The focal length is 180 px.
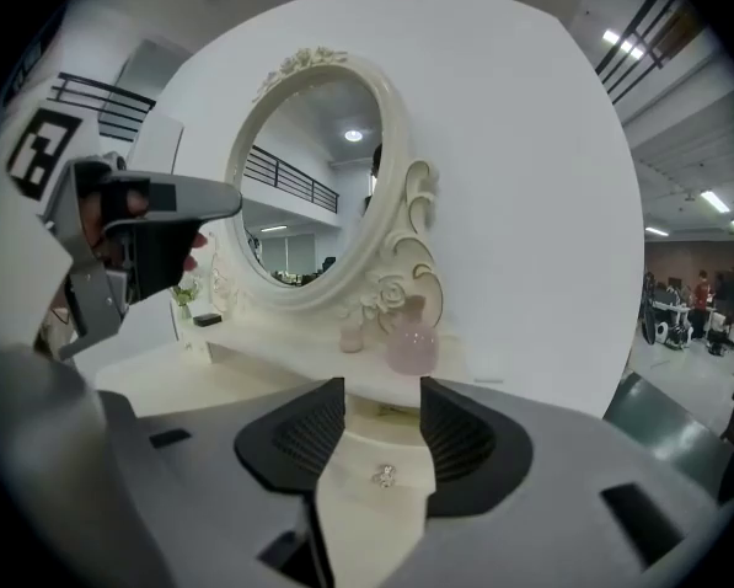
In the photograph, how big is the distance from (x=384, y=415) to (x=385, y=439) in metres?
0.038

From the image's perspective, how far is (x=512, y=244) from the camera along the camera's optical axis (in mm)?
264

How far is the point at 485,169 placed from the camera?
0.246 metres

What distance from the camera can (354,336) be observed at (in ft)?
0.999

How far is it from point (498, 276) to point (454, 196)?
161 mm

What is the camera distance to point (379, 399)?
0.201 m

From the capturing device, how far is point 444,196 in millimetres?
276

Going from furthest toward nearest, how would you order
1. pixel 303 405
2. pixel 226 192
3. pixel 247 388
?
pixel 247 388
pixel 226 192
pixel 303 405

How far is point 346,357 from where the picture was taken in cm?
28.9

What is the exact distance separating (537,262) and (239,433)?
424 mm

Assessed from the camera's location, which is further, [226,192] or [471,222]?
[471,222]

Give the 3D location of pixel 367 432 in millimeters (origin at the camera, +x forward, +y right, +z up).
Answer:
(231, -2, -199)

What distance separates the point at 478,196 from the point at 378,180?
17.6 centimetres

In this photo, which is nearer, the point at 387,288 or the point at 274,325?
the point at 387,288

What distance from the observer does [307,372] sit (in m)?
0.248

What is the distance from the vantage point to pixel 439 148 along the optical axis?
0.845 ft

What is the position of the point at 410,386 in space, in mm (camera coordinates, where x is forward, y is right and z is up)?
(211, 52, -115)
